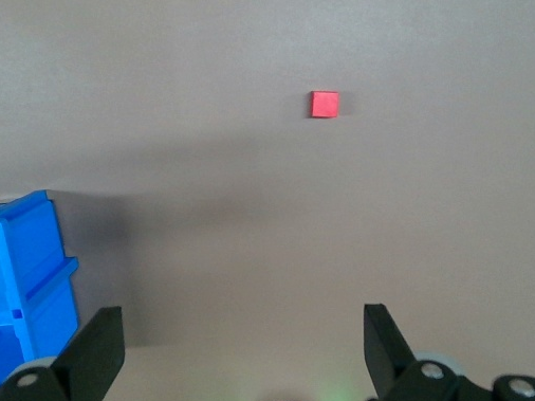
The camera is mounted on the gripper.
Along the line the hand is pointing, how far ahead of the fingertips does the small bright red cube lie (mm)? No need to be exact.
422 mm
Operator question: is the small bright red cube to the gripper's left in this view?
No
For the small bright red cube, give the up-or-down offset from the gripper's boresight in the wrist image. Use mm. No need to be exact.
99 mm up
